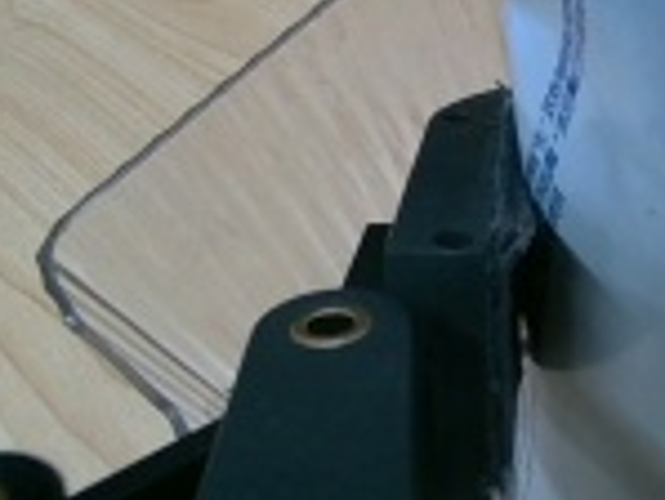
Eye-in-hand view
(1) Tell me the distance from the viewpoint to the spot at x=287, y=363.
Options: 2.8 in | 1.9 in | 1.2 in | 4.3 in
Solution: 2.8 in
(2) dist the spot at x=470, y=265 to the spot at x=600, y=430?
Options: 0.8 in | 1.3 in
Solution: 0.8 in
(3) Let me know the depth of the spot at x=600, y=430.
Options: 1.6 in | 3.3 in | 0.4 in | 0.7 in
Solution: 3.3 in
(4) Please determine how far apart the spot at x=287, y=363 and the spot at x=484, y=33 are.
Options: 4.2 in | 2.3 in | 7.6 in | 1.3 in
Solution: 4.2 in
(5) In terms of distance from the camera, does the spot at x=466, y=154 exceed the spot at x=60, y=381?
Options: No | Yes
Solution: No
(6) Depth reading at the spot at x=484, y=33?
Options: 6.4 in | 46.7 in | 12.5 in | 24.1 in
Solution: 6.4 in
